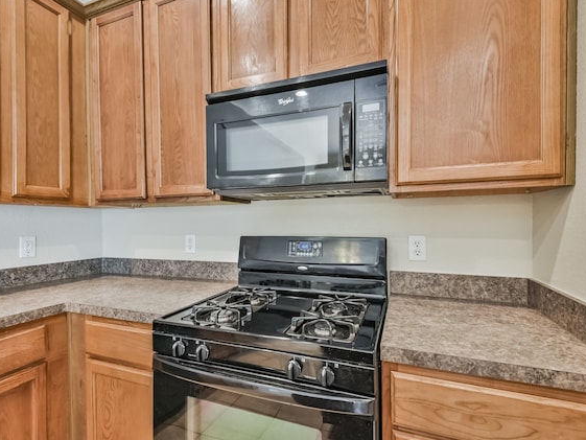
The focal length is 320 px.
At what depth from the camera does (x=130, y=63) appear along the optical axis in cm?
166

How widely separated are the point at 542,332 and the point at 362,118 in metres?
0.90

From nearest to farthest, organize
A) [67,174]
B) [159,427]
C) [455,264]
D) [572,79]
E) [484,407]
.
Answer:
[484,407] < [572,79] < [159,427] < [455,264] < [67,174]

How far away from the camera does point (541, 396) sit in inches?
30.0

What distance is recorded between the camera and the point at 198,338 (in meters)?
1.08

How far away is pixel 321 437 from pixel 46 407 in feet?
4.02

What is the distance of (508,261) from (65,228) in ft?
7.86

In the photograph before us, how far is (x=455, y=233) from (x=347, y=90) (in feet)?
2.59

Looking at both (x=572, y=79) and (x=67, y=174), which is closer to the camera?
(x=572, y=79)

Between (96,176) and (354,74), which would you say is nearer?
(354,74)

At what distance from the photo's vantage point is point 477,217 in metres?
1.38

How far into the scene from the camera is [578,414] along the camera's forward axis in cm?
73

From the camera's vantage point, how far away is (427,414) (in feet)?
2.77

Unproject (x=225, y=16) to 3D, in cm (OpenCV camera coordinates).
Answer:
(-31, -93, 145)

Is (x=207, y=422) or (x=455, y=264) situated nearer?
(x=207, y=422)

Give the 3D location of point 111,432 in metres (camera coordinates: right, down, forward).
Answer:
(-0.77, 0.89, 1.33)

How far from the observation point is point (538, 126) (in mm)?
987

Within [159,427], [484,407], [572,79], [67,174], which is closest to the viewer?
[484,407]

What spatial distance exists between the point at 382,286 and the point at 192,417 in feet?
2.98

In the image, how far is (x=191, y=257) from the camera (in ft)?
6.28

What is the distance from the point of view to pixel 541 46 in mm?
974

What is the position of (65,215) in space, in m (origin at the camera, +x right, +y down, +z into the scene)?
(-1.42, -0.03, 1.96)

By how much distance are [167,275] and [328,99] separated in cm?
143
